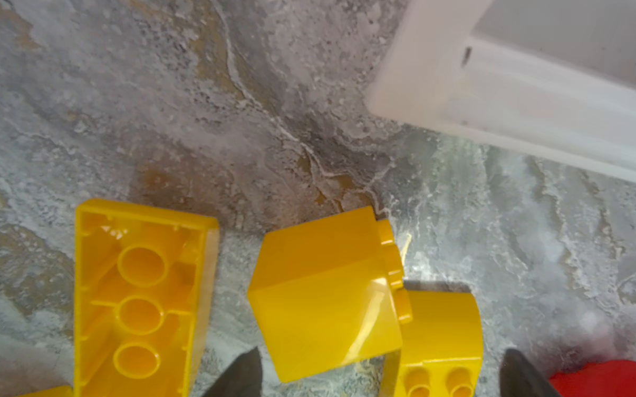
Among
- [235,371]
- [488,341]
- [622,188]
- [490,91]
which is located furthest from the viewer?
[488,341]

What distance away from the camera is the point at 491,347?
151 mm

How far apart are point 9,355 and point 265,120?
12.3cm

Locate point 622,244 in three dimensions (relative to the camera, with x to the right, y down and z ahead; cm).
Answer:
(12.7, 1.8, 13.0)

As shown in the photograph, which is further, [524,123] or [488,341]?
[488,341]

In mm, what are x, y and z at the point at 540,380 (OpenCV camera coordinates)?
(49, 38, 75)

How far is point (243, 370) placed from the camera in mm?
94

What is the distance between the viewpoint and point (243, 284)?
0.140 metres

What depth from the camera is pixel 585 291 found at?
14.0 cm

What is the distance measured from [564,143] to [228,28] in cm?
9.7

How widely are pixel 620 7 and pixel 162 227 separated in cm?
15.4

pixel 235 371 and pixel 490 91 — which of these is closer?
pixel 490 91

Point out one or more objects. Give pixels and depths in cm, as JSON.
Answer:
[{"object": "rounded yellow brick", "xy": [431, 370], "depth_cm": 13.0}]

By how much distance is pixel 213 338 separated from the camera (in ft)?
0.492

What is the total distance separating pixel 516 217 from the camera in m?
0.127

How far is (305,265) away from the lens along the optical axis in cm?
10.7

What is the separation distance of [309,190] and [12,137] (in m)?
0.087

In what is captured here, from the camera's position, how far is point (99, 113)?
11.8 cm
